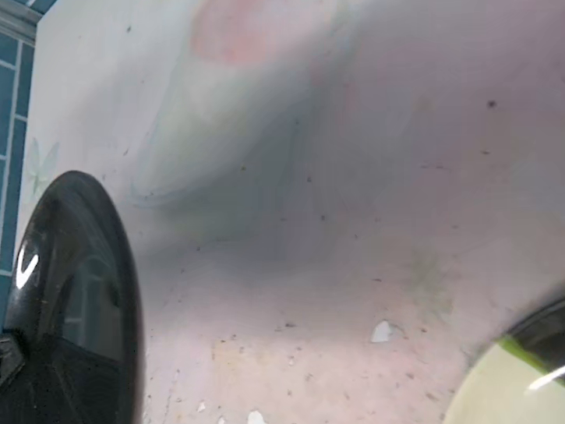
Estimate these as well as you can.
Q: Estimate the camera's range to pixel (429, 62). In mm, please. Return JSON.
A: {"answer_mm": 292}
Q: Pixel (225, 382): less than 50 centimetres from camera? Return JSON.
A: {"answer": true}
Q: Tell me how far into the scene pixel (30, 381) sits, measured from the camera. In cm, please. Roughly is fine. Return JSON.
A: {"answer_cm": 22}
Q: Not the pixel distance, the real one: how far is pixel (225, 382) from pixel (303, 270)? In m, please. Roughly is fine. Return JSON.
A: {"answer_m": 0.09}
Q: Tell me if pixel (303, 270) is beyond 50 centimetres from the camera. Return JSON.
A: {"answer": false}
